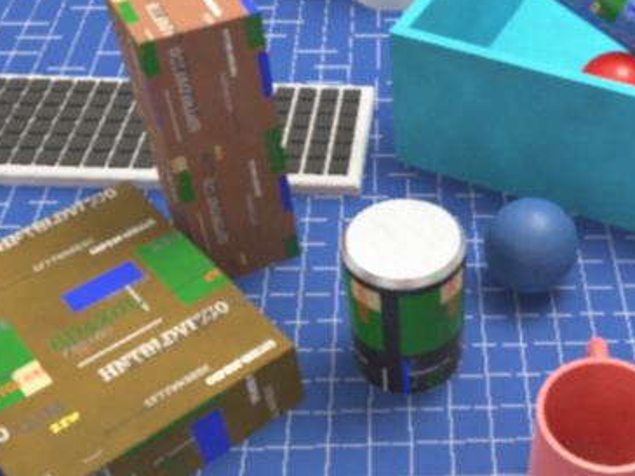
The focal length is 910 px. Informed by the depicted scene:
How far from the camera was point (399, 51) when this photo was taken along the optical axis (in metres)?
0.682

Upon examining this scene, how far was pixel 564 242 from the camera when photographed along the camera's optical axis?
0.599 metres

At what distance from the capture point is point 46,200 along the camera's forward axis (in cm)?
75.9

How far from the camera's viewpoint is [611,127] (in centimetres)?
62.5

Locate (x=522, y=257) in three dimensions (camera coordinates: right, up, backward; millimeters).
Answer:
(136, -13, -598)

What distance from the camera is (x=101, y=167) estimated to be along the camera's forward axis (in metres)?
0.759

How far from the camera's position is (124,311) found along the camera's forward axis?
0.588 m

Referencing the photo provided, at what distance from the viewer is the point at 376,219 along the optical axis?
1.801 feet

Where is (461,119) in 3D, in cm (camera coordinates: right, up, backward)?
(10.9, 9.0, -69.2)

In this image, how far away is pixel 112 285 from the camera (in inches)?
23.83

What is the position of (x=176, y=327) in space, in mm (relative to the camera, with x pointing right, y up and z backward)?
(-83, -55, -575)

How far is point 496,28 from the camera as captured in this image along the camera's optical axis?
0.862 m
